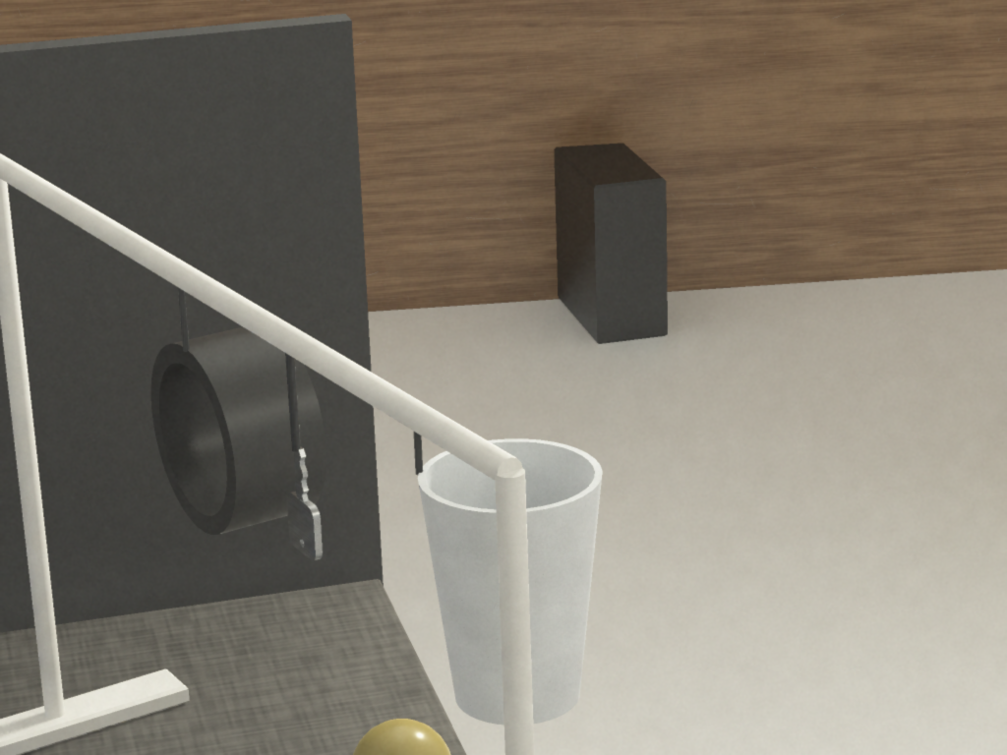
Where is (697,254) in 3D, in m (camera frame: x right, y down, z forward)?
(0.322, -0.204, 4.187)

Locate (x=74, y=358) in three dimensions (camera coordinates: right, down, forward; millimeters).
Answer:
(-276, -12, 1624)

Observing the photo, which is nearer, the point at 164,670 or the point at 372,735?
the point at 372,735

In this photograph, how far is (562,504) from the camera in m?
0.989

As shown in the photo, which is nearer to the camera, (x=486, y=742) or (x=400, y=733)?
(x=400, y=733)

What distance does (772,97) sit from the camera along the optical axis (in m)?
4.103

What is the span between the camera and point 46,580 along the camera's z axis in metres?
1.464

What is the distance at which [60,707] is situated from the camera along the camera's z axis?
149.4 centimetres

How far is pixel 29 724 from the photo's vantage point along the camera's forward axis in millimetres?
1489

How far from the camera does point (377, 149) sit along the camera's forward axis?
406.5 cm

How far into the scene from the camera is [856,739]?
9.199ft

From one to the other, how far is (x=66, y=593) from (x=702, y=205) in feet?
8.494

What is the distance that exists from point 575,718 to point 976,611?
0.547 meters

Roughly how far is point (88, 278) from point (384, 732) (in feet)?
1.305

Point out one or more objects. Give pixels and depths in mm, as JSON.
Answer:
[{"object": "cup", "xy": [549, 571], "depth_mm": 1000}, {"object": "key", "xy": [304, 514], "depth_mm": 1128}]

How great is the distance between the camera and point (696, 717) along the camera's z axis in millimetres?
2863

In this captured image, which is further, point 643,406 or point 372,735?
point 643,406
